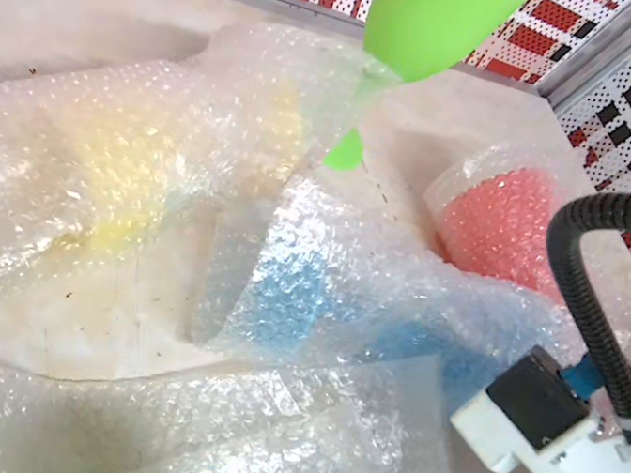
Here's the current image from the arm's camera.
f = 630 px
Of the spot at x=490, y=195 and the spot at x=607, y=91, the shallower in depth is the spot at x=490, y=195.
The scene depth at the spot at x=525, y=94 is 32.7 inches.
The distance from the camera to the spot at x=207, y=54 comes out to 14.7 inches.
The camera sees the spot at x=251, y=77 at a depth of 13.9 inches.
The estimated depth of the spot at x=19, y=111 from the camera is 10.0 inches.
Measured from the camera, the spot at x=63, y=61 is 16.0 inches away.
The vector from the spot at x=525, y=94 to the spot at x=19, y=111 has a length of 27.0 inches.
